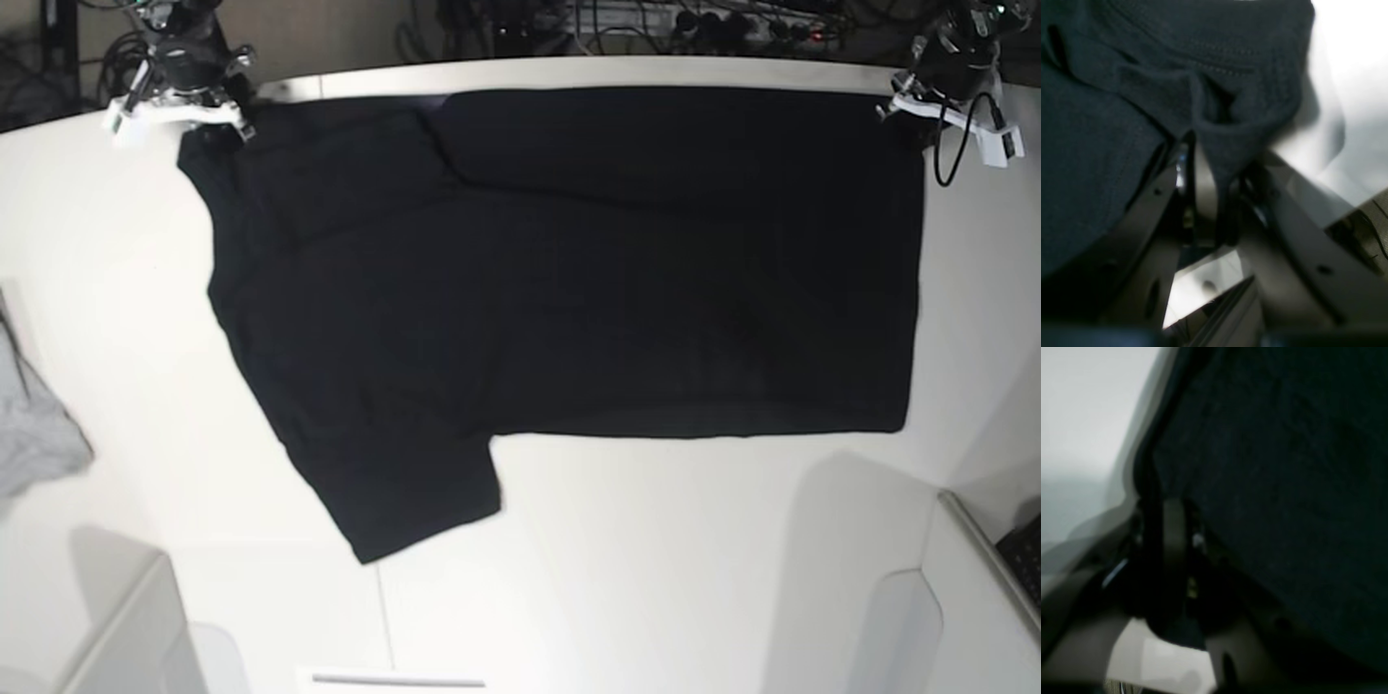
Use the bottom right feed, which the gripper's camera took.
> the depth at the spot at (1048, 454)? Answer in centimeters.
The depth is 9.6 centimeters.
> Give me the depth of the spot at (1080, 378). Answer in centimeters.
The depth is 9.9 centimeters.
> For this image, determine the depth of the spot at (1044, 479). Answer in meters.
Somewhere near 0.097 meters.
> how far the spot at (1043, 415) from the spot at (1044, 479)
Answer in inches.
Roughly 0.9 inches in a straight line.
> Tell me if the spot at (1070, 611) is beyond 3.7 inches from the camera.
No
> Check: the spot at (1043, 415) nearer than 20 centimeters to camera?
Yes
